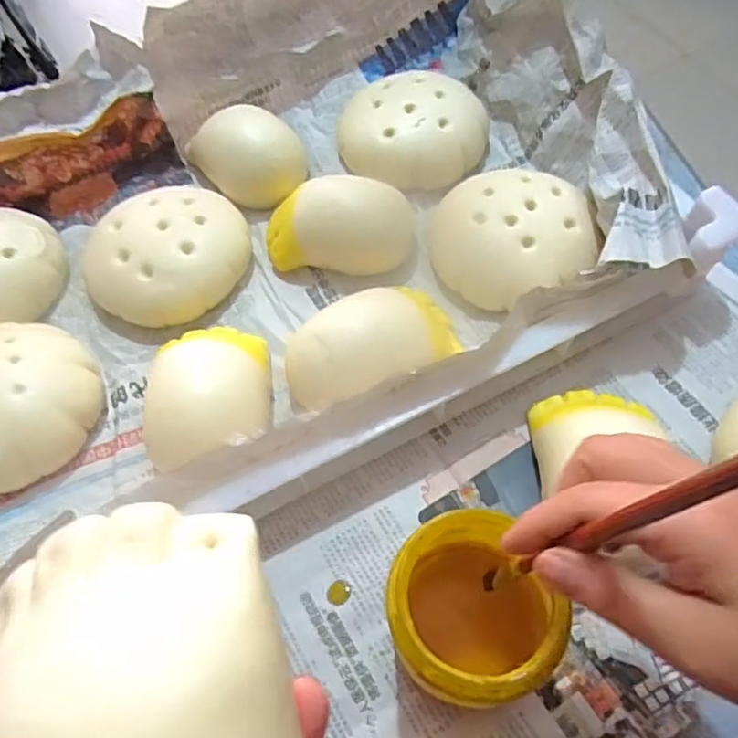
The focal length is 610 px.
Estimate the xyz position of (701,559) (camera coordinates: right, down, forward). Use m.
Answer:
(0.107, 0.061, 0.195)

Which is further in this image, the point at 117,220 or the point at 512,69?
the point at 512,69

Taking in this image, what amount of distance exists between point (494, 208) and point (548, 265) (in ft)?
0.195

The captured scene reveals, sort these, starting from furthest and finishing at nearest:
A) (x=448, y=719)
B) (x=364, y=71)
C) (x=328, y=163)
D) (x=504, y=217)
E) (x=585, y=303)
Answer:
(x=364, y=71) > (x=328, y=163) > (x=504, y=217) > (x=585, y=303) > (x=448, y=719)

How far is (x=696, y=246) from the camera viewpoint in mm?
402

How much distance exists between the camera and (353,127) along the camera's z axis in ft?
1.691

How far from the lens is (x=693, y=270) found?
1.326 feet

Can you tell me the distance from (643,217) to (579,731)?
31.1cm

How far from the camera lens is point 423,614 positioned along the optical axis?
0.354m

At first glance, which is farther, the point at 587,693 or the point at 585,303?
the point at 585,303

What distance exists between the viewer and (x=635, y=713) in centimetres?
32.3

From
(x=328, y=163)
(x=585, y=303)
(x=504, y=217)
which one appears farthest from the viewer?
(x=328, y=163)

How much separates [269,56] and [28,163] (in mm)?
228

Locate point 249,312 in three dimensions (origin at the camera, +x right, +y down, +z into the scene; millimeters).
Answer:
(-91, -43, 465)

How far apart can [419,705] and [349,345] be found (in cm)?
21.1

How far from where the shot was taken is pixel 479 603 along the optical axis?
35.2 cm

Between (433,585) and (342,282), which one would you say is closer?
(433,585)

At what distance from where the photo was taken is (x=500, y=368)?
0.391 meters

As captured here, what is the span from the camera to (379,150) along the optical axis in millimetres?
508

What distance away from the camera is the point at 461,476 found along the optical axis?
0.396 m

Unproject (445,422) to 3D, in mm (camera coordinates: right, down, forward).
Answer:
(53, 37, 418)

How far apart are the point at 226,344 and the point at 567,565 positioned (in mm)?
260

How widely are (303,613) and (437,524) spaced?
0.418ft
